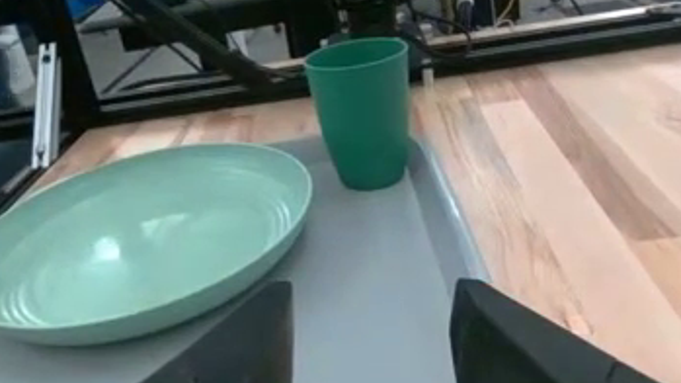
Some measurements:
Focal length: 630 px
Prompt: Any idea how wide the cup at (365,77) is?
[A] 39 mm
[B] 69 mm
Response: B

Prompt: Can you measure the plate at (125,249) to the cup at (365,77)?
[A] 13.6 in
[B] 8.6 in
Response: B

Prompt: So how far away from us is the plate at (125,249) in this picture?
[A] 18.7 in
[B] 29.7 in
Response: A

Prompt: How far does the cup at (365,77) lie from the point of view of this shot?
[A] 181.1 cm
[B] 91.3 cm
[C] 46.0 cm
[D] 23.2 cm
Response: C

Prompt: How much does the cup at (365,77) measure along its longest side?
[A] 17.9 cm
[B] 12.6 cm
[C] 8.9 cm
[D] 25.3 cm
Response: B

